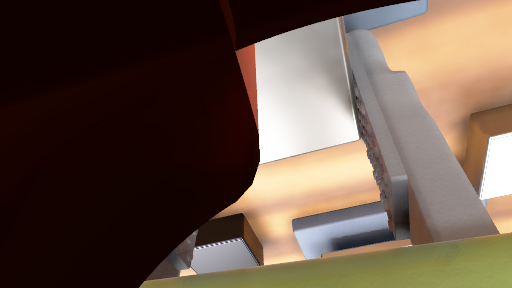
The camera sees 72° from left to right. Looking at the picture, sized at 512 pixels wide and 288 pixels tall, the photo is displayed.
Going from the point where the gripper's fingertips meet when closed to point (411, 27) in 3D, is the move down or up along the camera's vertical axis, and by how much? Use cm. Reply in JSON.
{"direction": "up", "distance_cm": 2.2}

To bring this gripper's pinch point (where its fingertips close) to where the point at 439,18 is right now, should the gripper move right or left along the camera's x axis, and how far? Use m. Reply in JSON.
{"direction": "right", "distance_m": 0.075}

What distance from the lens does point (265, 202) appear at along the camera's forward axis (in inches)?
9.70

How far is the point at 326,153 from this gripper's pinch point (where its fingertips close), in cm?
8.9

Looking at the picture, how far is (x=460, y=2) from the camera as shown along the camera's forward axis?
15.5 cm

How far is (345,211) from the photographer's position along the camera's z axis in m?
0.249

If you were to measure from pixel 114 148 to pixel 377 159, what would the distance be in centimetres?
6.8

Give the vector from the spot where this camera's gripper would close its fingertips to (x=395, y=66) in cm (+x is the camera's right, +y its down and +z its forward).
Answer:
(6.2, -0.8, 3.3)

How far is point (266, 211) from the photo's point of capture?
25.3 centimetres

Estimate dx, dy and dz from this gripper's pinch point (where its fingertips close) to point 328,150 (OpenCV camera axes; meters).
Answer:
(0.036, 0.035, 0.071)

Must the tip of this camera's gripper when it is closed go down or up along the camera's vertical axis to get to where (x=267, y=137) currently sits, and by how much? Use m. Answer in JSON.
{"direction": "down", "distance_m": 0.029}

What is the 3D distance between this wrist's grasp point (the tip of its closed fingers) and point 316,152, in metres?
0.086

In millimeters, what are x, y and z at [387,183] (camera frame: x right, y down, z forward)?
(27, 8, 73)

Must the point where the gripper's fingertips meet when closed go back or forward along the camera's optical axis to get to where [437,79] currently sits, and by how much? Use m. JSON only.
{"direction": "forward", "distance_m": 0.039}

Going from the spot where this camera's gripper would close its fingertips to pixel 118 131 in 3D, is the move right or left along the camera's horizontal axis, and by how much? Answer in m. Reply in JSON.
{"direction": "left", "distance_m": 0.019}

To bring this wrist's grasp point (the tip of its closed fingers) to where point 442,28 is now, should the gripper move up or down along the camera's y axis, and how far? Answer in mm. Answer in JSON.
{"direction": "up", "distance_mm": 22}

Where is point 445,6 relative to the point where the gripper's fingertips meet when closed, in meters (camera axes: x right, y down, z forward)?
(0.076, -0.030, 0.013)

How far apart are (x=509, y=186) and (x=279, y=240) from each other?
0.157 meters

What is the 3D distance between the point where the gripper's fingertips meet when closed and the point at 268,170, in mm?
95

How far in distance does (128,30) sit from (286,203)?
0.233 meters
